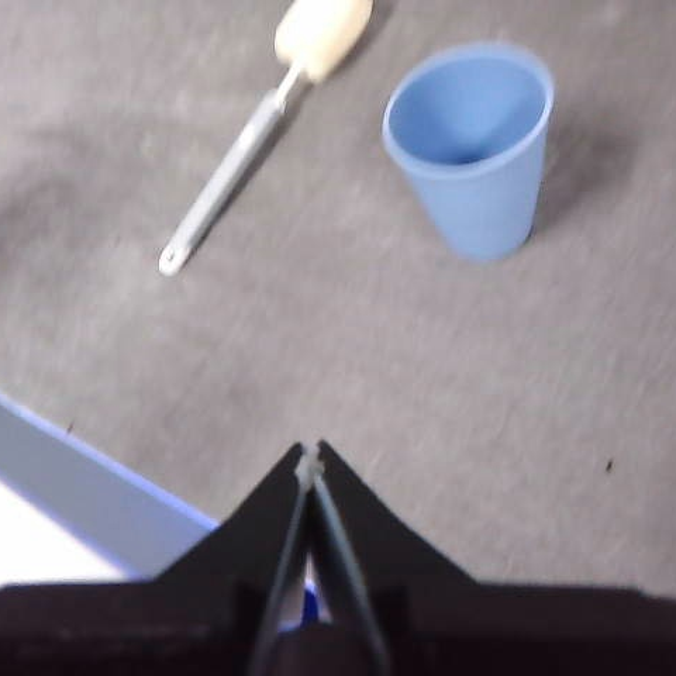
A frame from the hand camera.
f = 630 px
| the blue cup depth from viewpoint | 0.378 m |
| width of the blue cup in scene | 0.081 m |
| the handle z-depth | 0.494 m |
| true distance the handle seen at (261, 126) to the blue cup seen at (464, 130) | 0.179 m |
